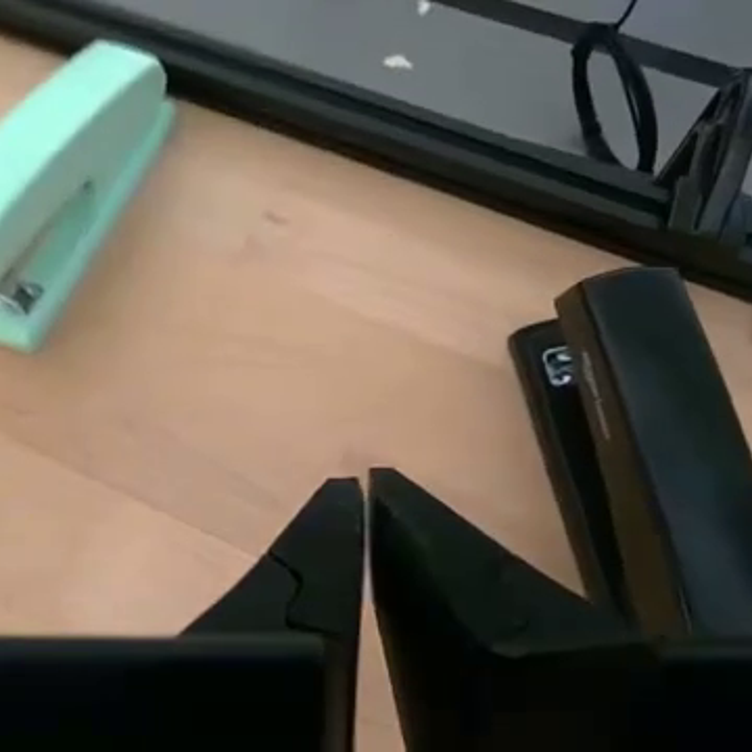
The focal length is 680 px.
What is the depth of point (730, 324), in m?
0.239
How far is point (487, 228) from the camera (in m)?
0.256
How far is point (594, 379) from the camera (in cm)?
19.0
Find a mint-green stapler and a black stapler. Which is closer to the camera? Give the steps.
Mint-green stapler: pixel (42, 197), depth ≈ 22.0 cm
Black stapler: pixel (669, 452), depth ≈ 17.6 cm
Comparison: 17.6 < 22.0
Closer to the camera: black stapler
